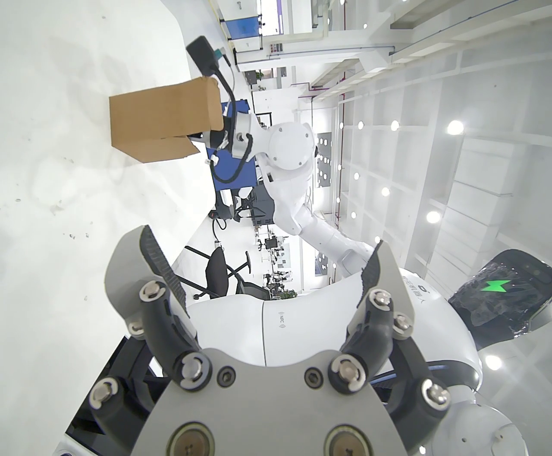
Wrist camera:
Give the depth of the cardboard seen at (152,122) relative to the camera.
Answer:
About 298 millimeters.
